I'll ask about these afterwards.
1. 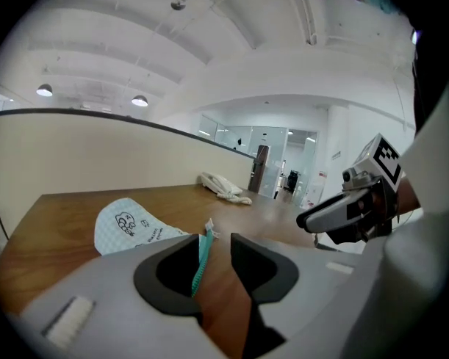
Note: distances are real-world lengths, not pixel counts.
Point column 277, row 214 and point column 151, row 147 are 59.2 cm apart.
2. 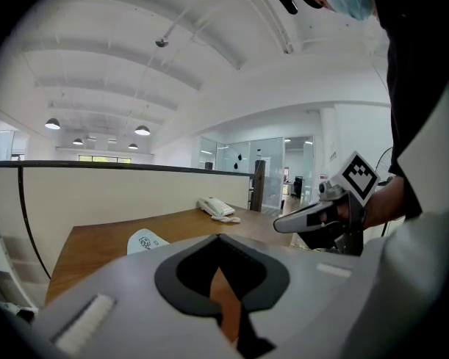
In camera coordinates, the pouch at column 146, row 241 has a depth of 24.2 cm.
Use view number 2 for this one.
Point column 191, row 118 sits 329.9 cm from the camera.
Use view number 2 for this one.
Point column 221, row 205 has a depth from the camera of 71.8 cm.
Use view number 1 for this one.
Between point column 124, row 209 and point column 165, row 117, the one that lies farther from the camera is point column 165, row 117.
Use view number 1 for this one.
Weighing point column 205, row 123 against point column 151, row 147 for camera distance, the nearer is point column 151, row 147.
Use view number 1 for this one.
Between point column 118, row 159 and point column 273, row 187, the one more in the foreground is point column 118, row 159.
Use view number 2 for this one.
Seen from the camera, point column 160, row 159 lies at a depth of 473.0 cm.
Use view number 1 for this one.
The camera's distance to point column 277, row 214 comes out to 43.7 cm.
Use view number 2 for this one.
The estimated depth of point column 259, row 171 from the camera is 195.5 cm.
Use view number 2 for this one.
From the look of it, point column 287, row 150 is 409.6 cm from the camera.
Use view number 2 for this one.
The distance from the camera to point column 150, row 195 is 51.1 cm.
